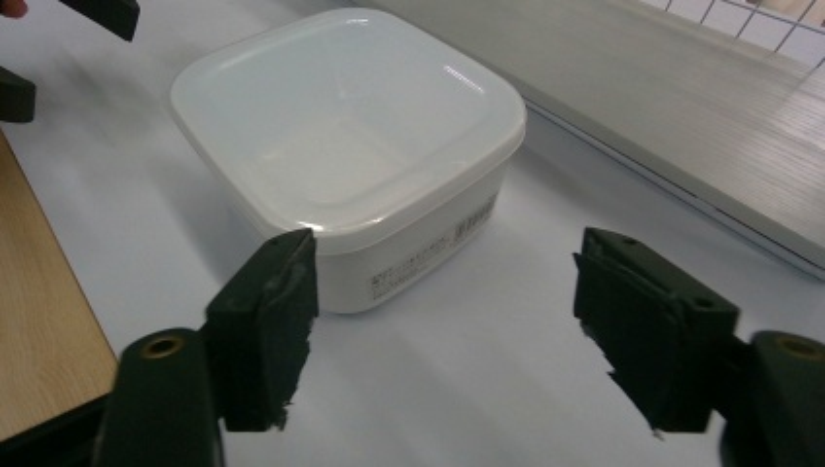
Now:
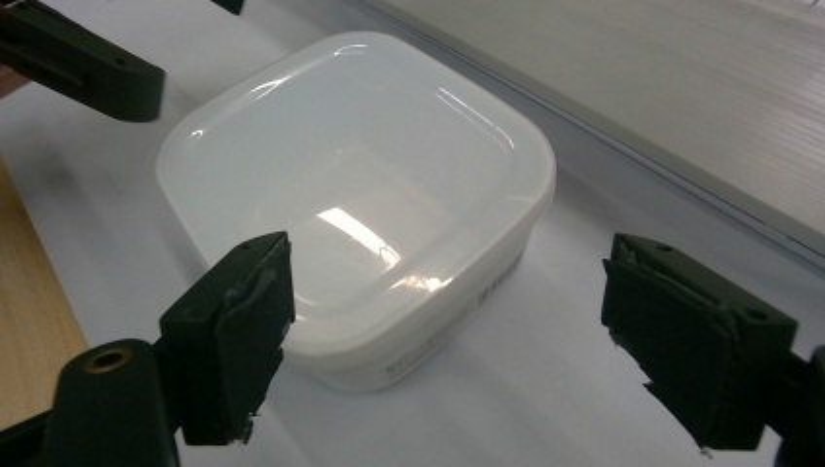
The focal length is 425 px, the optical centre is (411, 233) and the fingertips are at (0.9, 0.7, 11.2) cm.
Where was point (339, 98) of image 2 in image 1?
[342, 56]
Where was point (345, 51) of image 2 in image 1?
[348, 22]
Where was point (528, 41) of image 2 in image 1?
[503, 45]
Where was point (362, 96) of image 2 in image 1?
[363, 56]
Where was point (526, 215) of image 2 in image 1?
[501, 146]
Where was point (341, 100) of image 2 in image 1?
[344, 58]
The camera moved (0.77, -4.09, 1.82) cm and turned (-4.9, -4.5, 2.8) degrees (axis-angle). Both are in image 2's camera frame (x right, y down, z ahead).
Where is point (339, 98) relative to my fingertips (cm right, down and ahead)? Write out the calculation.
Match in image 1: (342, 56)
Lens distortion: small
Corrected for the turn = (342, 56) rotated by (4.9, 4.5, -2.8) degrees = (364, 17)
Disparity in y = 17 − 98 = -81 px
Pixels from centre = 17 − 233 = -216 px
Depth = (focal length × move down − pixels from centre × move ahead) / disparity = (425 × (-4.09) − (-216) × 1.82) / (-81) = (-1738.25 − (-393.12)) / (-81) = -1345.13 / (-81) = 16.6 cm
Right of the camera = (x − centre x) × depth / focal length = (339 − 411) × 16.6 / 425 = -2.8 cm
Down from the camera = (y − centre y) × depth / focal length = (98 − 233) × 16.6 / 425 = -5.3 cm
From the fingertips = (right, down, depth) − fingertips = (-2.8, -5.3, 16.6) − (0.9, 0.7, 11.2) = (-3.7, -6.0, 5.4) cm
If I closed now, would that point be between the fingertips? no
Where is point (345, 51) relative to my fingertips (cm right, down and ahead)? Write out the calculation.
Match in image 1: (348, 22)
Lens distortion: small
Corrected for the turn = (348, 22) rotated by (4.9, 4.5, -2.8) degrees = (368, -20)
Disparity in y = -20 − 51 = -71 px
Pixels from centre = -20 − 233 = -253 px
Depth = (focal length × move down − pixels from centre × move ahead) / disparity = (425 × (-4.09) − (-253) × 1.82) / (-71) = (-1738.25 − (-460.46)) / (-71) = -1277.79 / (-71) = 18.0 cm
Right of the camera = (x − centre x) × depth / focal length = (345 − 411) × 18.0 / 425 = -2.8 cm
Down from the camera = (y − centre y) × depth / focal length = (51 − 233) × 18.0 / 425 = -7.7 cm
From the fingertips = (right, down, depth) − fingertips = (-2.8, -7.7, 18.0) − (0.9, 0.7, 11.2) = (-3.7, -8.4, 6.8) cm
If I closed now, would that point be between the fingertips? no
